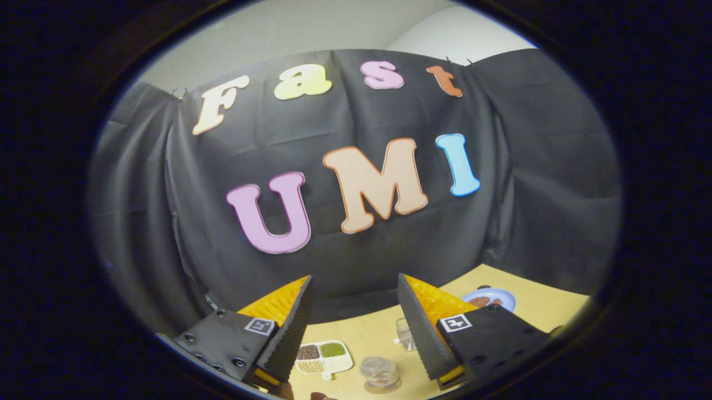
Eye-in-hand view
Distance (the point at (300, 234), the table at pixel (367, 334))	42.2 cm
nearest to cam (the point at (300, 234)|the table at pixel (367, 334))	The table at pixel (367, 334)
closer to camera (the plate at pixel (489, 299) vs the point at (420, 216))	The plate at pixel (489, 299)
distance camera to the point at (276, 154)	53.9 cm
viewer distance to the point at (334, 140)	57.3 cm
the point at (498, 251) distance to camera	72.3 cm
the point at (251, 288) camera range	53.5 cm
